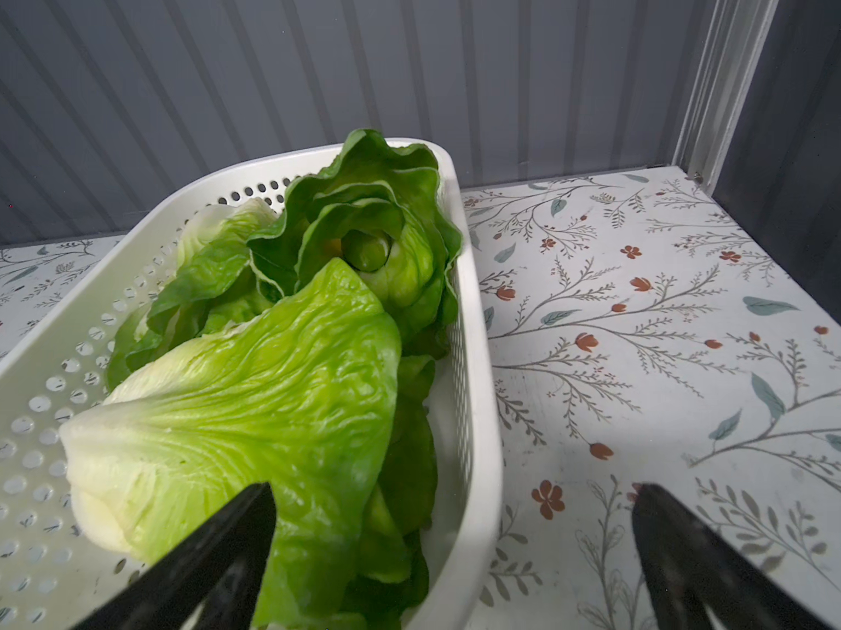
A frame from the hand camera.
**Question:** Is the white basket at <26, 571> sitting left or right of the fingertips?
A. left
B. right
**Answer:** A

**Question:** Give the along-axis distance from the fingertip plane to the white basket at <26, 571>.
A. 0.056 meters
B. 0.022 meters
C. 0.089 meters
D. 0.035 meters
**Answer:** D

